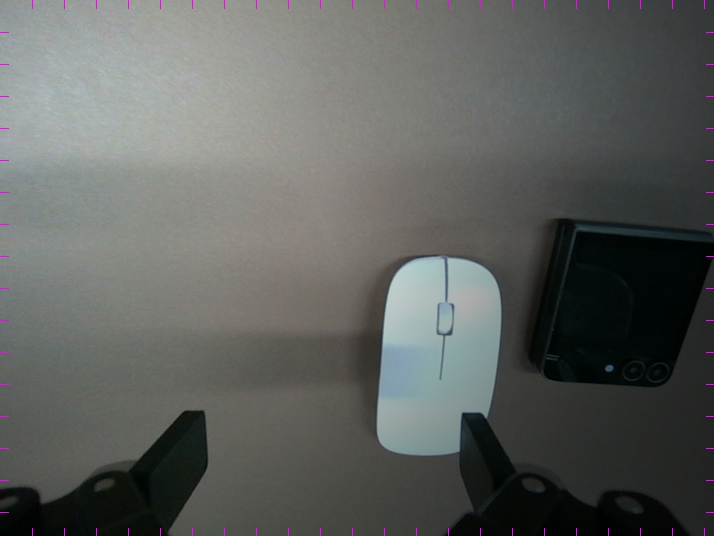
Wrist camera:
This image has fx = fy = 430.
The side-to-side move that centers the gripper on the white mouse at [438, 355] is five centimetres right.
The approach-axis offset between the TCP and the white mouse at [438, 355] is four centimetres.
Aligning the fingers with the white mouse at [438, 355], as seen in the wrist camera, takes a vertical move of two centimetres up.
